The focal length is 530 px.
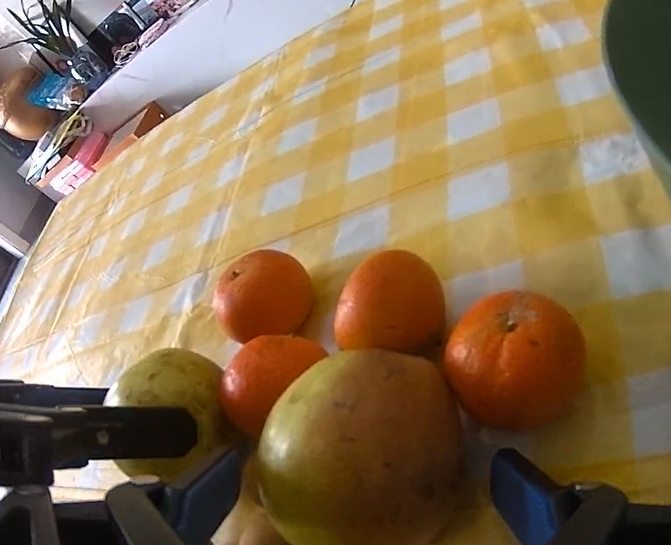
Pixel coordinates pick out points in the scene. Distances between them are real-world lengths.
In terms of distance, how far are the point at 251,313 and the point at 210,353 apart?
0.064 metres

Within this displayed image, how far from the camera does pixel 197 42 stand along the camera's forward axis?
174.0 cm

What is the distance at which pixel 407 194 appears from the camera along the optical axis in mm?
261

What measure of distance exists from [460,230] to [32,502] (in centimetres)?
19.5

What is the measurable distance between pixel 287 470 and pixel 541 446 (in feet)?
0.264

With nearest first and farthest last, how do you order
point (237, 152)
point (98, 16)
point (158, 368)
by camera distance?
point (158, 368) → point (237, 152) → point (98, 16)

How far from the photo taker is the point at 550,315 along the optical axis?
5.65 inches

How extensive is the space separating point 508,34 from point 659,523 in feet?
0.981

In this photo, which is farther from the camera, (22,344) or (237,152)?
(22,344)

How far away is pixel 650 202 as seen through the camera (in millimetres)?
177

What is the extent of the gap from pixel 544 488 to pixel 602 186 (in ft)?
0.473

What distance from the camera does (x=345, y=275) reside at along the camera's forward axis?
0.252 meters

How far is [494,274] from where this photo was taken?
0.664 ft

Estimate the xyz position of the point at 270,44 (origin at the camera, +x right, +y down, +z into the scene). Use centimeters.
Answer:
(-23.5, -80.1, 172.8)

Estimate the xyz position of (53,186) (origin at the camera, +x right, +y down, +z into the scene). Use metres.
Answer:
(-1.290, -0.420, 2.162)

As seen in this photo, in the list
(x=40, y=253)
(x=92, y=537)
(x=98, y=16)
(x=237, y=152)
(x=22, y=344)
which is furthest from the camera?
(x=98, y=16)

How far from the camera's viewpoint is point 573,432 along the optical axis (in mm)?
149

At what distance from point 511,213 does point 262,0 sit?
166.6 centimetres

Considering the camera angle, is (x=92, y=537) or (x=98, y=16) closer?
(x=92, y=537)

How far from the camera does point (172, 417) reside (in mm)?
180

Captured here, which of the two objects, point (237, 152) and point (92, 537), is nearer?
point (92, 537)

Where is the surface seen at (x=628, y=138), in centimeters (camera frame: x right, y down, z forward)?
(12.6, -6.2, 20.0)

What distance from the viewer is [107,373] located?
0.341 metres
